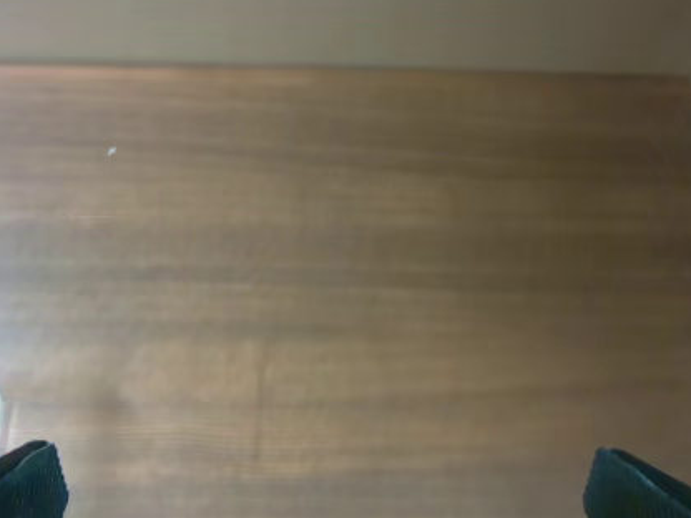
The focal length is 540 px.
Point (166,349) is how far from the camera (inches)? Answer in a sentence.

As far as I can tell, point (166,349) is 15.5in from the camera.

Point (118,102) is how far from the camera (inches)? Answer in a sentence.

As far as I can tell, point (118,102) is 19.7in from the camera.

Point (439,34) is how far from the camera (inches)? Answer in a sentence.

As far as I can tell, point (439,34) is 21.5in from the camera.

